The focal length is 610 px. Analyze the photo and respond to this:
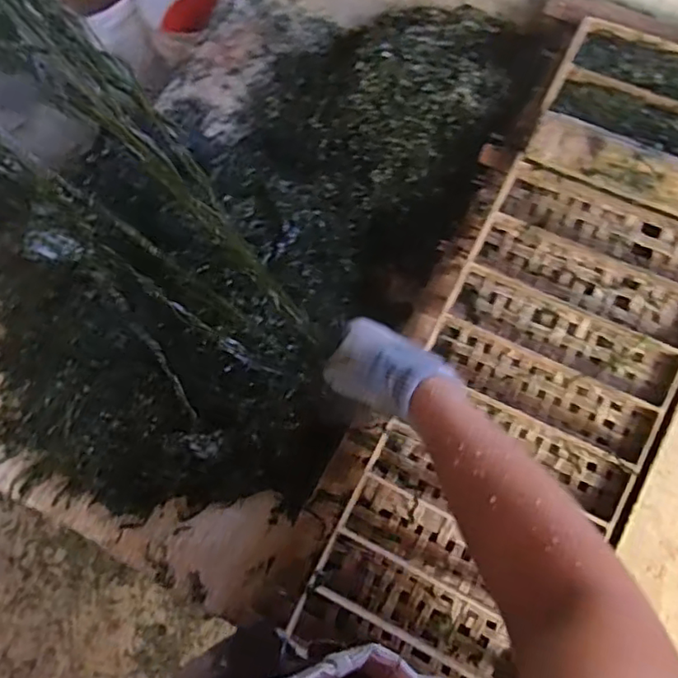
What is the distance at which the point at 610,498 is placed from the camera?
0.561m

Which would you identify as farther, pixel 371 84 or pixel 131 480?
pixel 371 84

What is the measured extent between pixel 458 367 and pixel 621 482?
0.193 m

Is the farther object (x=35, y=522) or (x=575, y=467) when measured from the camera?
(x=35, y=522)

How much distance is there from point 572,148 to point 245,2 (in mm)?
598

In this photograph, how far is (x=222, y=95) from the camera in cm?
92.6

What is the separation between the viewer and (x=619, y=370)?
592 mm

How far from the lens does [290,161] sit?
907 mm

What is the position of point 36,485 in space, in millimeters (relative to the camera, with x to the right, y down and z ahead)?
(-343, 169, 722)

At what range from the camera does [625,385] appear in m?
0.587

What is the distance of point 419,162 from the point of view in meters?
0.767

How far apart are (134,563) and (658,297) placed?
619 millimetres

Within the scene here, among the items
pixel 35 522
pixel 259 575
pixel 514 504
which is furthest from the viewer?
pixel 35 522

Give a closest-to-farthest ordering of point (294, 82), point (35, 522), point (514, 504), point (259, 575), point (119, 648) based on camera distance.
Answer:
1. point (514, 504)
2. point (259, 575)
3. point (294, 82)
4. point (119, 648)
5. point (35, 522)

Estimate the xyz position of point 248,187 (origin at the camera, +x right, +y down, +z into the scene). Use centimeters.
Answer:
(-9.8, -16.6, 69.3)

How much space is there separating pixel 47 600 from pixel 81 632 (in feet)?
0.340

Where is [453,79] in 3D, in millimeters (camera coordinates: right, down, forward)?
(141, -313, 748)

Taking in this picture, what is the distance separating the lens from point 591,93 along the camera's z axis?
639mm

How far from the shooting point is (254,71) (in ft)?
3.092

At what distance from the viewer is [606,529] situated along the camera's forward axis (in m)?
0.547

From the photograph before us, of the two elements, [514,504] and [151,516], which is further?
[151,516]

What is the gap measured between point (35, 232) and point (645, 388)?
53.0 cm

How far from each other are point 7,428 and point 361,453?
16.88 inches
